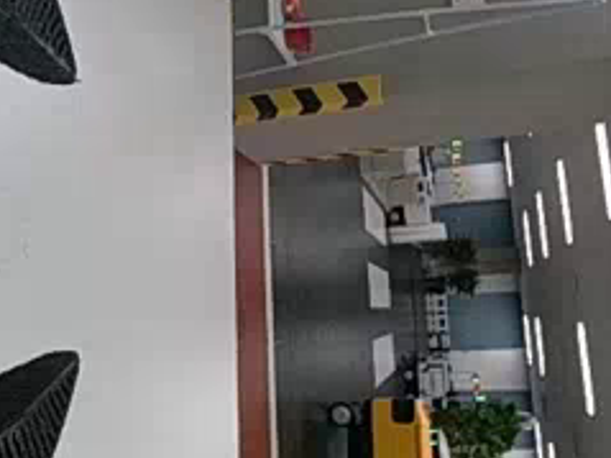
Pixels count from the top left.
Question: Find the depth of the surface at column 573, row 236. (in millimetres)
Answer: The surface at column 573, row 236 sits about 7843 millimetres away.

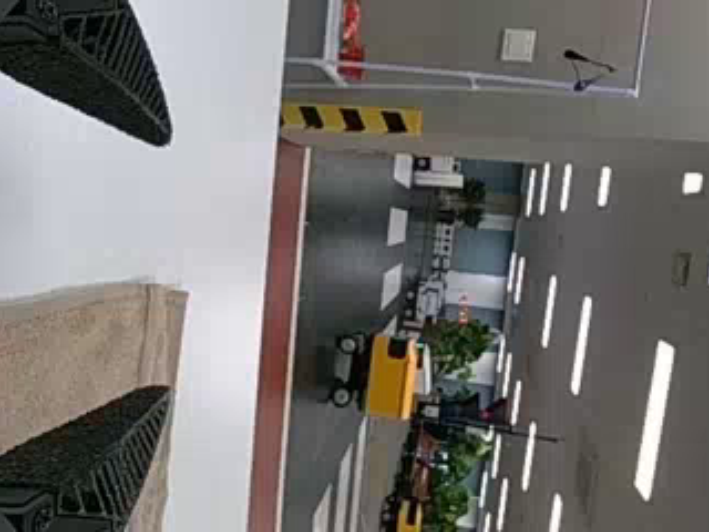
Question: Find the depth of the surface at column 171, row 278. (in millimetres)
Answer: The surface at column 171, row 278 sits about 385 millimetres away.

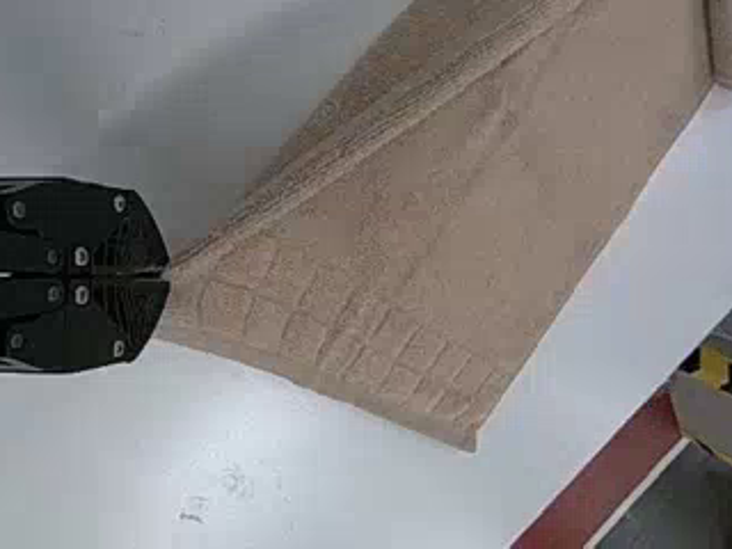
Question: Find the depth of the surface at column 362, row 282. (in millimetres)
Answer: The surface at column 362, row 282 sits about 285 millimetres away.

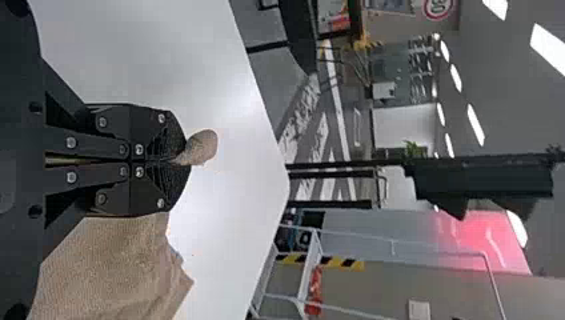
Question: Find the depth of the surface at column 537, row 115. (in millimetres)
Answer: The surface at column 537, row 115 sits about 3381 millimetres away.

